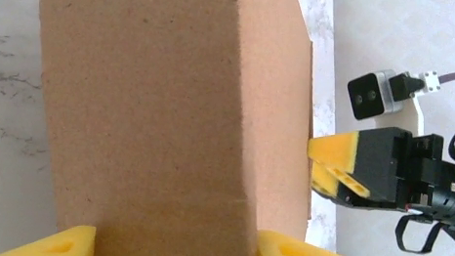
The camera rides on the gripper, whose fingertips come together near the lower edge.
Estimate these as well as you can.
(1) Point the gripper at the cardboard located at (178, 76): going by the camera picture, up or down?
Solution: Up
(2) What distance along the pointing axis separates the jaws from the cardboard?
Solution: ~0.7cm
